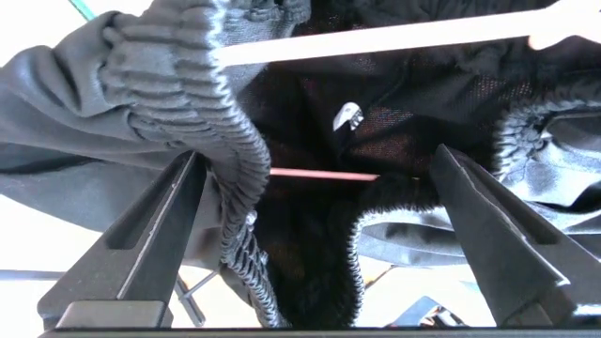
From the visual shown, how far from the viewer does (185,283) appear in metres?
1.146

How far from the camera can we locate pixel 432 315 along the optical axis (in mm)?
899

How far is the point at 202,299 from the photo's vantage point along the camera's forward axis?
1.116 meters

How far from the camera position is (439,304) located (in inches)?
35.71

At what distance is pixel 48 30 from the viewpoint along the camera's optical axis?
21.58 inches

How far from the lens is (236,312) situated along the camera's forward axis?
3.557 ft

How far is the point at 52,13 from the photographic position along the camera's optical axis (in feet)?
1.756

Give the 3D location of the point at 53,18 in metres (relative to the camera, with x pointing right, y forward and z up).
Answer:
(-0.438, 0.540, 0.270)

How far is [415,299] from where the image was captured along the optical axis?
0.926 m

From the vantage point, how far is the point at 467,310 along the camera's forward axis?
882 mm
